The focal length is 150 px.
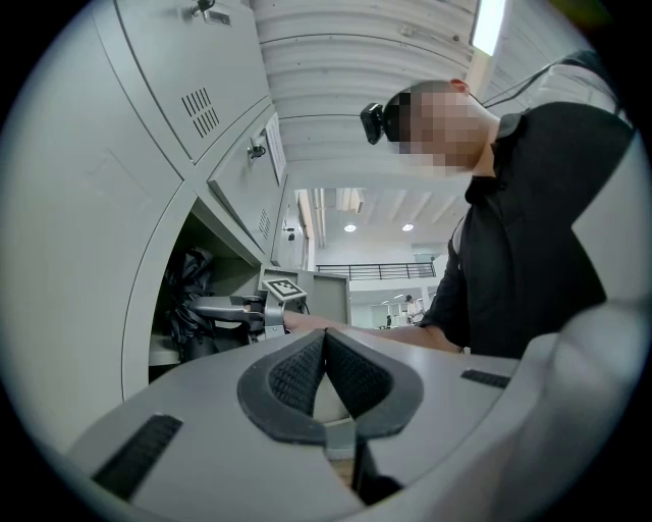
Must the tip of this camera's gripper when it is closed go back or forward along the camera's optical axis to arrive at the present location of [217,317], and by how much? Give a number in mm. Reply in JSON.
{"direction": "forward", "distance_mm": 71}

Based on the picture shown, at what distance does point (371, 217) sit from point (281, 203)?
5.119 metres

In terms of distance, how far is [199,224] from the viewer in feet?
0.806

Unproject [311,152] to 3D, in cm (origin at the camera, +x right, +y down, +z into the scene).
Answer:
(-15.7, -120.1, 151.8)

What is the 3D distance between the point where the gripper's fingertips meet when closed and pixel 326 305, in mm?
328

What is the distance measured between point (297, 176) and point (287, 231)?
129.7cm

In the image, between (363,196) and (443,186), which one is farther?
(363,196)

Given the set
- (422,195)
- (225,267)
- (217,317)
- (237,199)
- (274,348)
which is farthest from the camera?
(422,195)

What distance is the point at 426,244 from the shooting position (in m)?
5.966

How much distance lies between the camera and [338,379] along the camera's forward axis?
0.295ft

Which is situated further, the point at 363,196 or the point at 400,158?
the point at 363,196

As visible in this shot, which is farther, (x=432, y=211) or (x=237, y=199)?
(x=432, y=211)

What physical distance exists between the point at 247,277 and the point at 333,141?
5.530 feet

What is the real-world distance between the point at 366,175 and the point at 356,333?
179.1 centimetres

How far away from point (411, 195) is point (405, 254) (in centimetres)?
275.5

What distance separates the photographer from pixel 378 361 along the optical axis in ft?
0.214

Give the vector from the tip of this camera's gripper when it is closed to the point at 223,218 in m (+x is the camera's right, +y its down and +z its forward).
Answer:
(-0.182, -0.123, 0.122)

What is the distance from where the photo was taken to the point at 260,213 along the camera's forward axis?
368 mm

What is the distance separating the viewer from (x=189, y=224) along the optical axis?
0.240 metres

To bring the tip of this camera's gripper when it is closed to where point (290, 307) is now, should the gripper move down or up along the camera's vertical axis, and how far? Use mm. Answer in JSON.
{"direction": "down", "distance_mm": 38}

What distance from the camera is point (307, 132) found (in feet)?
4.257

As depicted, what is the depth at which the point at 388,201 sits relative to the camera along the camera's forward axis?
447.4 cm

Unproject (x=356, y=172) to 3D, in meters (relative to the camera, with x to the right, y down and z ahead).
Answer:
(0.335, -0.944, 1.528)

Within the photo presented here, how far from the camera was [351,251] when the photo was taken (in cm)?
622.3

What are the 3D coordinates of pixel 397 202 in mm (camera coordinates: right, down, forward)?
(2321, -1827, 4491)

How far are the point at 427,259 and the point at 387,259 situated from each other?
1909 millimetres

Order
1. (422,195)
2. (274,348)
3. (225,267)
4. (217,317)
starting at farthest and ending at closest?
(422,195) → (225,267) → (217,317) → (274,348)
